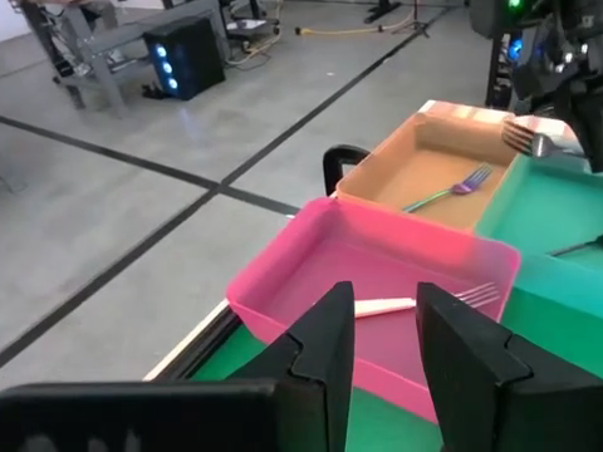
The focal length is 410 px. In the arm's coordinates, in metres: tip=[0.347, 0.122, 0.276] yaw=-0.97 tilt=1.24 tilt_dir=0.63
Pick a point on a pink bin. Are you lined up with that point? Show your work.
Pink bin: pixel (363, 245)
Spot straight below the gripper: below the image
Gap right in the image: about -0.010 m
Gap up in the image: about 0.325 m
Image right, in the arm's axes = (cos(yaw), sin(yaw)) = (cos(-0.97), sin(-0.97)) = (0.565, -0.825)
Image up, in the arm's axes = (-sin(yaw), cos(yaw)) = (0.825, 0.565)
Move = gap right * image right + gap up * image up = -0.010 * (0.565, -0.825) + 0.325 * (0.825, 0.565) = (0.262, 0.192) m
Target = tip + move = (0.347, 0.122) + (0.262, 0.192) = (0.609, 0.314) m
Length of the move = sqrt(0.262^2 + 0.192^2) = 0.325 m
Lined up (within 0.02 m)? 0.325 >= 0.02, so no
